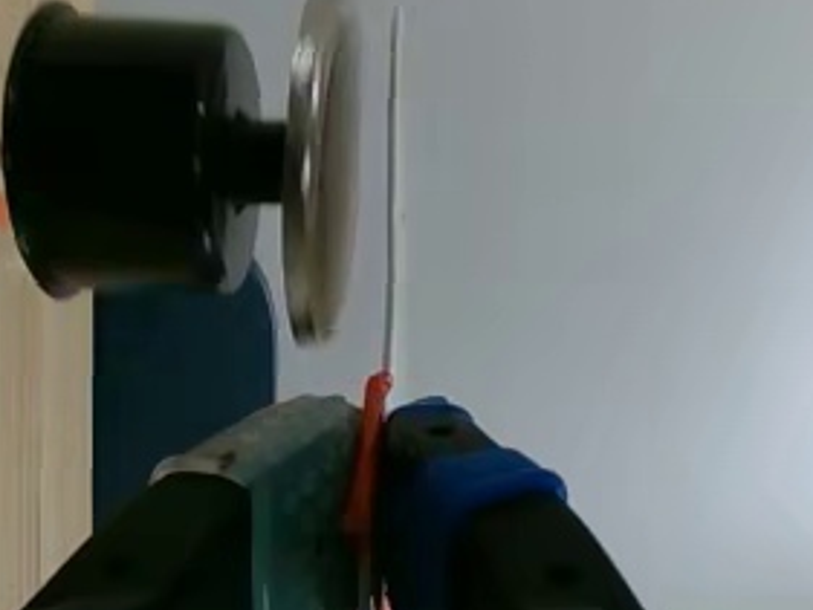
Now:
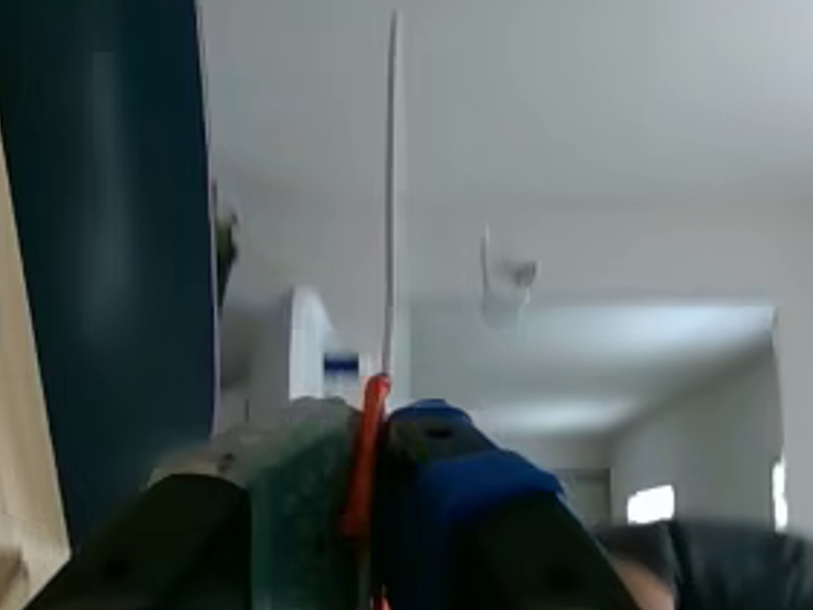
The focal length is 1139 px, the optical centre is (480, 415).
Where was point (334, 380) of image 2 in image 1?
out of view
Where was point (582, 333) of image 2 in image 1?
out of view
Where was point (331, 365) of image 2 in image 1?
out of view
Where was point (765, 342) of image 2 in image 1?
out of view
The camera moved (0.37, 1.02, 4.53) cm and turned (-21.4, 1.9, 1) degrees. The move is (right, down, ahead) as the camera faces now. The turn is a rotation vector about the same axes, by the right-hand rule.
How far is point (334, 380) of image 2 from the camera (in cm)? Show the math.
Same point in image 1: out of view, so can't triangulate
Estimated depth ~ 259.6 cm
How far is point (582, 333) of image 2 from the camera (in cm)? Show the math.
Same point in image 1: out of view, so can't triangulate
Estimated depth ~ 279.4 cm
